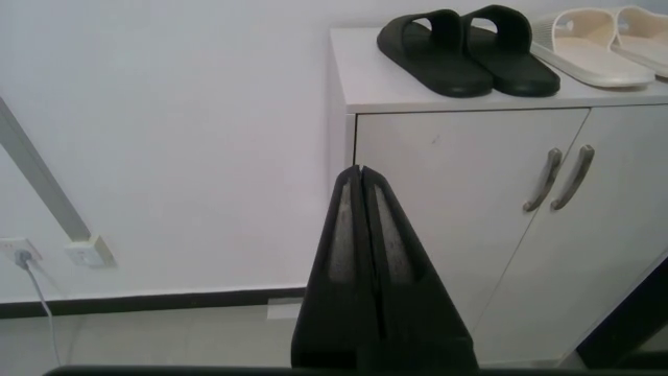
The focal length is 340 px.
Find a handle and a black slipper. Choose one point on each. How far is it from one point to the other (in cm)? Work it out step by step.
Handle: pixel (588, 151), depth ≈ 33.3 cm
Black slipper: pixel (425, 50), depth ≈ 35.0 cm
Difference in the image plane ≈ 19.1 cm
Depth difference = 35.0 - 33.3 = 1.7 cm
Total distance = sqrt(difference in the image plane^2 + depth difference^2) = sqrt(19.1^2 + 1.7^2) = 19.2 cm
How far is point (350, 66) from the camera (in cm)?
34.3
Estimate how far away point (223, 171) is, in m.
0.605
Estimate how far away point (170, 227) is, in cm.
67.5
